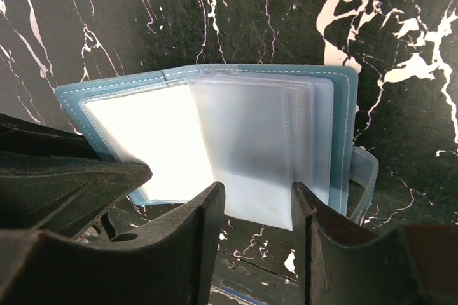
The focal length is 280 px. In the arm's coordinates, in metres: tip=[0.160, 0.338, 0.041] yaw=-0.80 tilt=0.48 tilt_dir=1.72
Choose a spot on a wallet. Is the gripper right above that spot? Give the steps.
Wallet: at (244, 125)
Where the gripper would land: (263, 175)
Error right in the picture ≈ -0.012 m
Error up in the picture ≈ 0.030 m
Picture right, in the arm's axes = (cos(yaw), sin(yaw)) = (cos(-0.80), sin(-0.80)) = (0.697, -0.717)
Picture up, in the arm's axes = (-sin(yaw), cos(yaw)) = (0.717, 0.697)
Move = error right · picture right + error up · picture up = -0.012 · (0.697, -0.717) + 0.030 · (0.717, 0.697) = (0.013, 0.030) m
Goal = tip + move = (0.160, 0.338) + (0.013, 0.030) = (0.173, 0.368) m
Length of the move = √(0.013² + 0.030²) = 0.033 m
Lined up (within 0.02 m)? 0.033 ≥ 0.02, so no
